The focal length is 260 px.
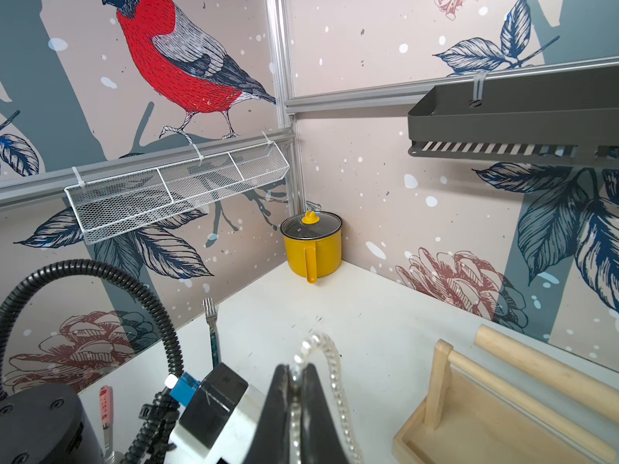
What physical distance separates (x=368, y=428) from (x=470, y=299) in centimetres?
36.2

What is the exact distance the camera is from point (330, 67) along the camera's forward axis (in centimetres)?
62.6

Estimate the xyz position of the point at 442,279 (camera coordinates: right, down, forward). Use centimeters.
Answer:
(30.8, 10.4, 62.9)

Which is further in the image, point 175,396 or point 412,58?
point 412,58

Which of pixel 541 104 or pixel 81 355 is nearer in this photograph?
pixel 541 104

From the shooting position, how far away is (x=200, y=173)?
56.8 cm

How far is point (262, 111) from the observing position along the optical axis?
0.70 meters

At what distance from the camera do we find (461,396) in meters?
0.42

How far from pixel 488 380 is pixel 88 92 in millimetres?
714

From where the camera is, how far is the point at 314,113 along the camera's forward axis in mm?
706

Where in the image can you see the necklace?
[332, 353]

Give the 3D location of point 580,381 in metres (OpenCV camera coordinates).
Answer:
(0.180, 0.093, 0.185)

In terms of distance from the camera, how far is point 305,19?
0.63m

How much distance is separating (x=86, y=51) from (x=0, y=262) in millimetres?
362

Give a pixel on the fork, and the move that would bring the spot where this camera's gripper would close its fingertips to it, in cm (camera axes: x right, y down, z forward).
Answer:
(211,326), offset (-22.0, 15.0, 48.8)

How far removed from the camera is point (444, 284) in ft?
2.06

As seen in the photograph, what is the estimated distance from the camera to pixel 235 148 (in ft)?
1.98

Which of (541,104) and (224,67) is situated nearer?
(541,104)

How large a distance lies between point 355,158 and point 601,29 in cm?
41.9

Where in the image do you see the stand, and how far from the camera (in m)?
[469, 429], 0.384 m
